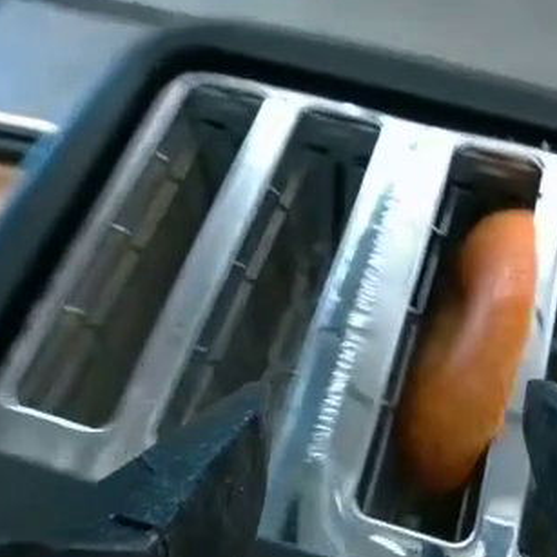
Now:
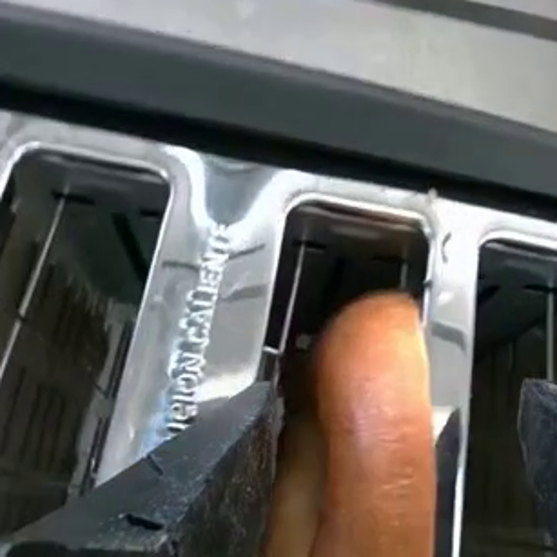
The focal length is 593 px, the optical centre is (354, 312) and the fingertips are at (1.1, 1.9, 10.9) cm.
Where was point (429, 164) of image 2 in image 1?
[545, 123]
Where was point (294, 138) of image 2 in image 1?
[461, 105]
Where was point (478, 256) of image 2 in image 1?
out of view
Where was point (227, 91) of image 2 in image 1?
[424, 79]
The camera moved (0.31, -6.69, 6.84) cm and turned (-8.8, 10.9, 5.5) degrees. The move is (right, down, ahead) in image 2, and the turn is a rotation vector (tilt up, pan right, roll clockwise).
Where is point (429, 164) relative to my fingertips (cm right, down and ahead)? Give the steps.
Match in image 1: (545, 123)
Lens distortion: small
Corrected for the turn = (545, 123) rotated by (8.8, -10.9, -5.5) degrees = (411, 14)
Parallax in y = 14 − 164 = -150 px
Pixels from centre = 14 − 312 = -298 px
Depth = (focal length × move down − pixels from centre × move ahead) / parallax = (593 × (-6.69) − (-298) × 6.84) / (-150) = (-3967.17 − (-2038.32)) / (-150) = -1928.85 / (-150) = 12.9 cm
Right of the camera = (x − centre x) × depth / focal length = (429 − 354) × 12.9 / 593 = 1.6 cm
Down from the camera = (y − centre y) × depth / focal length = (164 − 312) × 12.9 / 593 = -3.2 cm
From the fingertips = (right, down, depth) − fingertips = (1.6, -3.2, 12.9) − (1.1, 1.9, 10.9) = (0.5, -5.1, 2.0) cm
Between the fingers? no
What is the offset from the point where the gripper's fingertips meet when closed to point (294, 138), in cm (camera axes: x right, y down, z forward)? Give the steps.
Match in image 1: (461, 105)
Lens distortion: small
Corrected for the turn = (461, 105) rotated by (8.8, -10.9, -5.5) degrees = (325, -5)
Parallax in y = -5 − 138 = -143 px
Pixels from centre = -5 − 312 = -317 px
Depth = (focal length × move down − pixels from centre × move ahead) / parallax = (593 × (-6.69) − (-317) × 6.84) / (-143) = (-3967.17 − (-2168.28)) / (-143) = -1798.89 / (-143) = 12.6 cm
Right of the camera = (x − centre x) × depth / focal length = (294 − 354) × 12.6 / 593 = -1.3 cm
Down from the camera = (y − centre y) × depth / focal length = (138 − 312) × 12.6 / 593 = -3.7 cm
From the fingertips = (right, down, depth) − fingertips = (-1.3, -3.7, 12.6) − (1.1, 1.9, 10.9) = (-2.4, -5.6, 1.7) cm
Between the fingers? no
